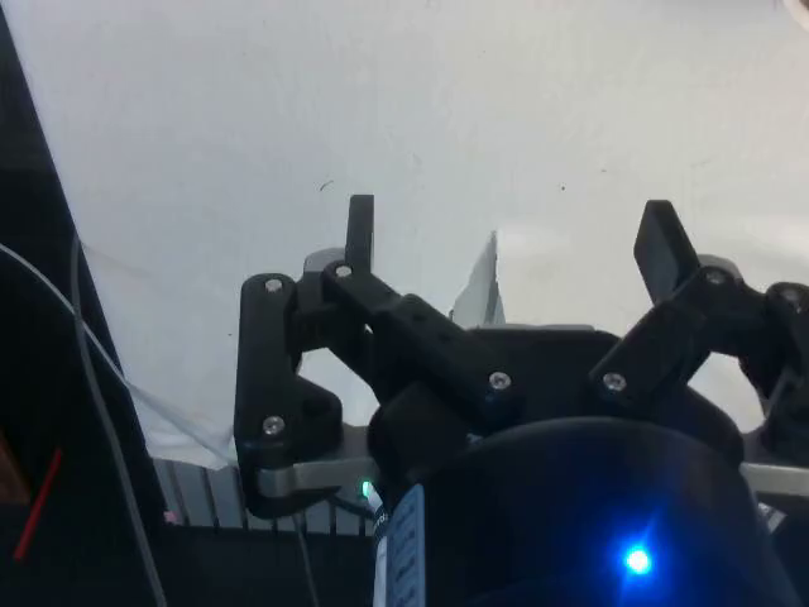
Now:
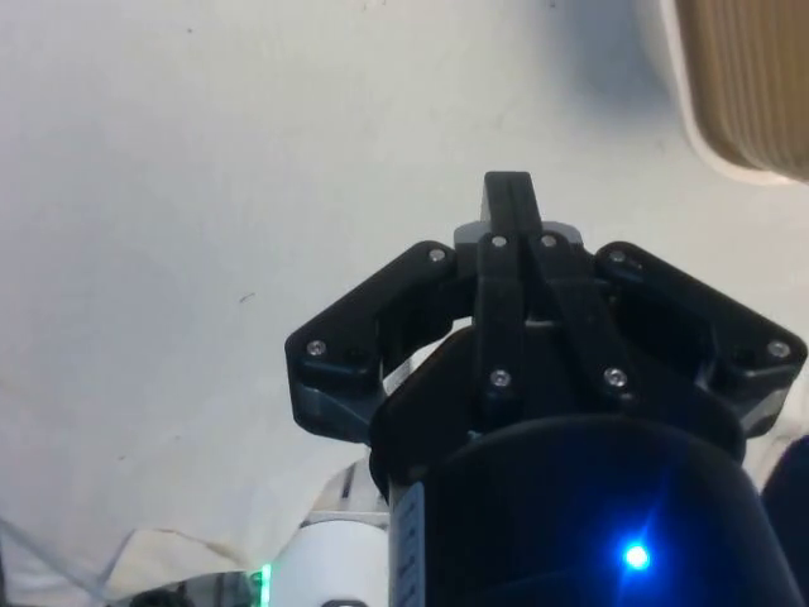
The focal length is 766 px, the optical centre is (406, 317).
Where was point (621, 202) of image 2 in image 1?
[727, 66]
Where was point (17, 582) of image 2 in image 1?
[151, 437]
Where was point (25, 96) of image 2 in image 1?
out of view
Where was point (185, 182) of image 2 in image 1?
[253, 69]
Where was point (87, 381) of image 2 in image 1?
[188, 265]
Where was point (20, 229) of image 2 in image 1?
[108, 122]
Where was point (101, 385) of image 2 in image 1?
[201, 269]
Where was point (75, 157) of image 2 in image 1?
[147, 48]
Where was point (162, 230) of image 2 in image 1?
[237, 119]
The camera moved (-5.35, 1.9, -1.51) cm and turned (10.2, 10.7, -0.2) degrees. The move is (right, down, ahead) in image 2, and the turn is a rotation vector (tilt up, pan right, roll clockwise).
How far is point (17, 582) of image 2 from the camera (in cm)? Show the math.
Same point in image 1: (151, 437)
Lens distortion: small
With the camera's turn undone = (151, 437) rotated by (-10.2, -10.7, 0.2) degrees = (-39, 599)
Shift in x = -39 - 17 = -56 px
Pixels from centre = -39 - 406 = -445 px
Depth = (focal length * move right - pixels from centre * move ahead) / shift = (766 * (-5.35) - (-445) * (-1.51)) / (-56) = (-4098.1 - 671.95) / (-56) = -4770.05 / (-56) = 85.2 cm
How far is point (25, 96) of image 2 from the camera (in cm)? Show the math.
Same point in image 1: out of view, so can't triangulate
Estimated depth ≈ 54.0 cm
